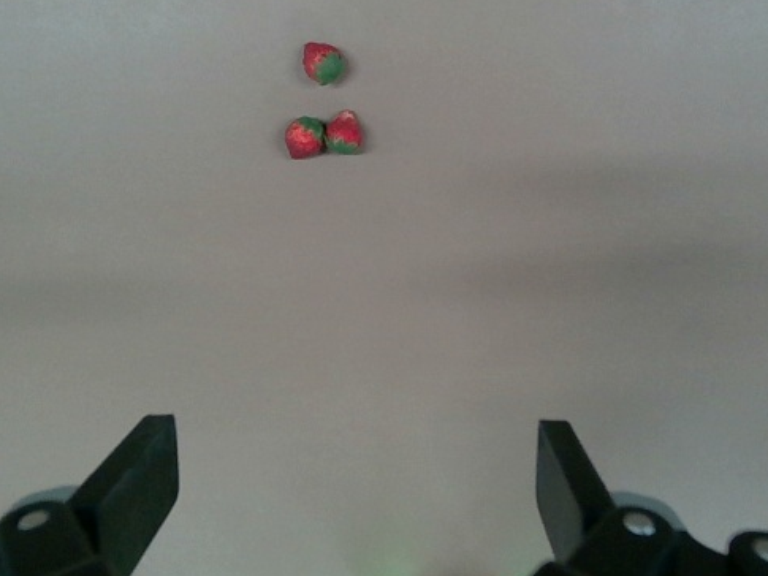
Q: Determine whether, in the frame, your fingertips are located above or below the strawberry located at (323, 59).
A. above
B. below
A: B
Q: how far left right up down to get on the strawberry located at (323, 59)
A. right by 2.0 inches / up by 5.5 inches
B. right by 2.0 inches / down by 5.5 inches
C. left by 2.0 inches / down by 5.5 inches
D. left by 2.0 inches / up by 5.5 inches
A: D
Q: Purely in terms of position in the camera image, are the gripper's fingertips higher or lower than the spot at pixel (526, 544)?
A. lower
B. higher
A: B
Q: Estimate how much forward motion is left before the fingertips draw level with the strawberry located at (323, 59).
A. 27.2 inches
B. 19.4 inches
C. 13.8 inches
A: C
